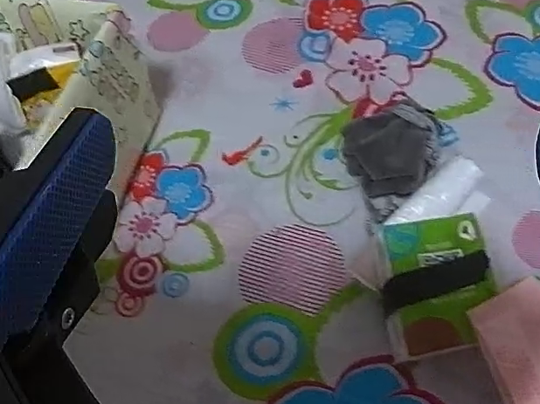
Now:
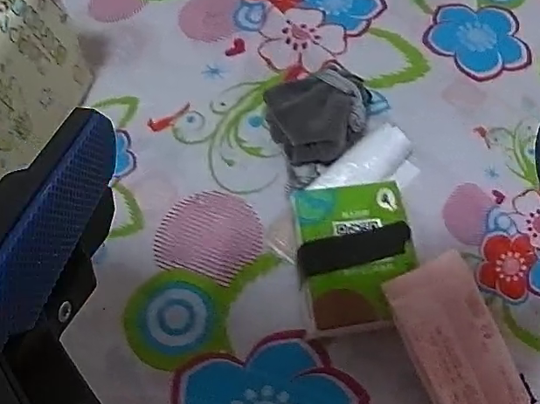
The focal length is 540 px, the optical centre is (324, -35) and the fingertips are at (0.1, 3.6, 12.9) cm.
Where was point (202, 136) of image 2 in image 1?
[277, 170]
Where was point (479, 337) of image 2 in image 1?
out of view
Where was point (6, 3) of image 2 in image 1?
[76, 40]
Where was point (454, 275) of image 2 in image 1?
[531, 299]
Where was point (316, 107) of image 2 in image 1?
[394, 142]
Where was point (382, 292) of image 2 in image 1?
[468, 319]
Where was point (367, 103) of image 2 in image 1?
[439, 135]
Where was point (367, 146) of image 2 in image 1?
[442, 178]
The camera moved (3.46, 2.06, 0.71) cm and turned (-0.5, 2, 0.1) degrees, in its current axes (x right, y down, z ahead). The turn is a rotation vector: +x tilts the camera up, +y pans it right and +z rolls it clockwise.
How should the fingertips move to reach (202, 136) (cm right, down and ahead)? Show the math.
In image 1: (277, 170)
Lens distortion: too large to triangulate
Estimated depth ≈ 31.1 cm
Right of the camera ≈ -7.4 cm
Down from the camera ≈ 10.4 cm
From the fingertips = (right, down, depth) − fingertips = (-7.4, 10.4, 31.1) − (0.1, 3.6, 12.9) = (-7.5, 6.8, 18.2) cm
Between the fingers? no
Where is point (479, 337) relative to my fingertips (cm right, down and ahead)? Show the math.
In image 1: out of view, so can't triangulate
Estimated depth ≈ 18.5 cm
Right of the camera ≈ 6.7 cm
Down from the camera ≈ 16.0 cm
From the fingertips = (right, down, depth) − fingertips = (6.7, 16.0, 18.5) − (0.1, 3.6, 12.9) = (6.6, 12.4, 5.6) cm
Between the fingers? no
